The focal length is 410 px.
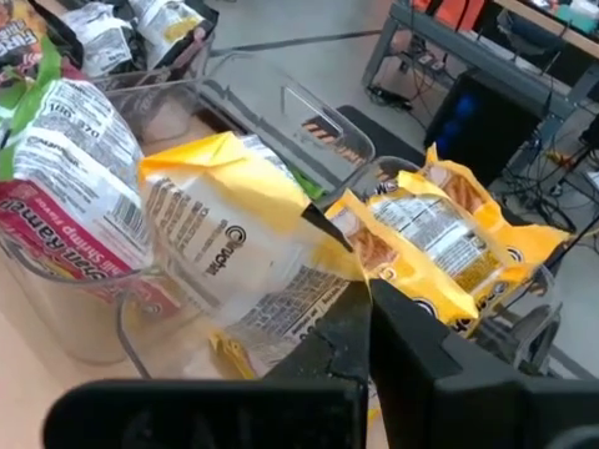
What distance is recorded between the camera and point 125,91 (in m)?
0.353

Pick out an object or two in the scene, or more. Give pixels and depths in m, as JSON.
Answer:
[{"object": "pinched packet", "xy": [448, 250], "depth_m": 0.269}]

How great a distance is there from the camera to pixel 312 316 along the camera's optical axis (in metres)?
0.105

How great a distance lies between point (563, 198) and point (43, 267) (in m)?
2.861

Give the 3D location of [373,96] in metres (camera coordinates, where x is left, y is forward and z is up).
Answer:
(-0.492, 2.629, 0.840)

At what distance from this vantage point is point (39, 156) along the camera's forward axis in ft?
0.628

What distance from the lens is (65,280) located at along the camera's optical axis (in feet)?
0.710

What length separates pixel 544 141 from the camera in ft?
7.027

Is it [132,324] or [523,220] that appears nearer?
[132,324]

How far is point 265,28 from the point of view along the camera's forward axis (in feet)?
9.357

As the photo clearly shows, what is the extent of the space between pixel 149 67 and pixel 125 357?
24.8 cm

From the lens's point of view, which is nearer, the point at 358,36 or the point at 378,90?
the point at 378,90

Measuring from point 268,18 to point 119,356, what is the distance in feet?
10.440

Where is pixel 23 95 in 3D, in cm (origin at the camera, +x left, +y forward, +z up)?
(14.9, 22.6, 7.0)

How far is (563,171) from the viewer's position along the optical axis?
8.362 feet

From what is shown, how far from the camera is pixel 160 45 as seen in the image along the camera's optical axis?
37.6 centimetres

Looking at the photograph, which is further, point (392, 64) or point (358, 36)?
point (358, 36)

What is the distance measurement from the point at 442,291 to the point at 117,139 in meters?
0.221
